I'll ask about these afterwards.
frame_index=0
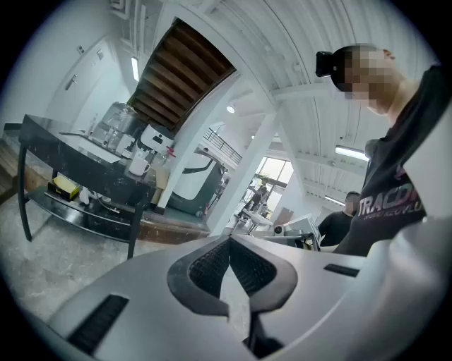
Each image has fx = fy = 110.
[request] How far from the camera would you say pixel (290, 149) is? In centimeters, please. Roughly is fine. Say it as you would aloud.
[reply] Two hundred forty-four centimetres.
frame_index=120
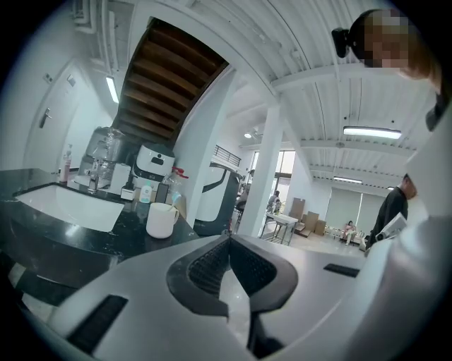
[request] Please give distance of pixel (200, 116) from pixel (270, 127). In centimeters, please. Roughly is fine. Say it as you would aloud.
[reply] One hundred fourteen centimetres.
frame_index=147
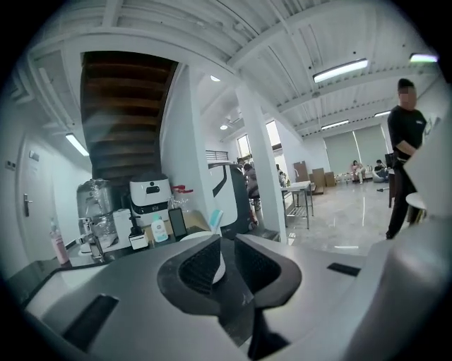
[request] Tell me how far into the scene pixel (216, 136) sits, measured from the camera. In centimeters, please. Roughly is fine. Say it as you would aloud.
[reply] Seven hundred fourteen centimetres.
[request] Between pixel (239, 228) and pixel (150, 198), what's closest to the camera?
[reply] Pixel (150, 198).
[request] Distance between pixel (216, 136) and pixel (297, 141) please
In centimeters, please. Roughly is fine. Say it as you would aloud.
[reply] Five hundred twenty-four centimetres.
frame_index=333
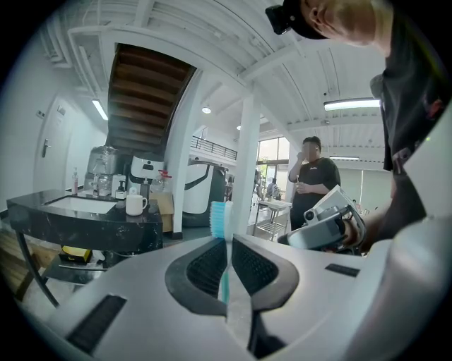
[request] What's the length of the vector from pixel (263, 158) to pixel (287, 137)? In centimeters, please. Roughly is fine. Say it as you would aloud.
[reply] Four hundred forty-six centimetres.
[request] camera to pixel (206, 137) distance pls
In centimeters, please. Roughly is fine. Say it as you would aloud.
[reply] Six hundred thirty-four centimetres.
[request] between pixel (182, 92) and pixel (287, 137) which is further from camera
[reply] Pixel (287, 137).
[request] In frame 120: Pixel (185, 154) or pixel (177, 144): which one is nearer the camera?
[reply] Pixel (185, 154).
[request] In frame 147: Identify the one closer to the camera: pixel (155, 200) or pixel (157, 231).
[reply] Pixel (157, 231).
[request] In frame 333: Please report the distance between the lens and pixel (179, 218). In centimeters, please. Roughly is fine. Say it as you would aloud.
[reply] One hundred seventeen centimetres.
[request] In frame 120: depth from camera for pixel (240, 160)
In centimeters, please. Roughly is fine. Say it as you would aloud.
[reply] Seven hundred seventy-two centimetres.
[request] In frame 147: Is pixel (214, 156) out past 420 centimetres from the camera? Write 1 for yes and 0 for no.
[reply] 1
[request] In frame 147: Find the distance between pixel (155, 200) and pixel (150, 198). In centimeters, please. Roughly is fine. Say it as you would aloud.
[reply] Five centimetres.
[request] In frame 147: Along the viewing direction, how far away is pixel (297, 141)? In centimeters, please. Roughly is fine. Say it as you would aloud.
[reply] Five hundred thirty-four centimetres.
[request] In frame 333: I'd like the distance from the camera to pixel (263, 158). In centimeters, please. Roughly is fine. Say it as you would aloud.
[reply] Seven hundred twenty-three centimetres.
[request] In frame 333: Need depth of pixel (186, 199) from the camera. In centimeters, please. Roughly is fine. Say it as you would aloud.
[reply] One hundred fifty-one centimetres.
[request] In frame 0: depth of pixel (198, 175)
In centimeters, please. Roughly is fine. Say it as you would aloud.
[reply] One hundred sixty-seven centimetres.
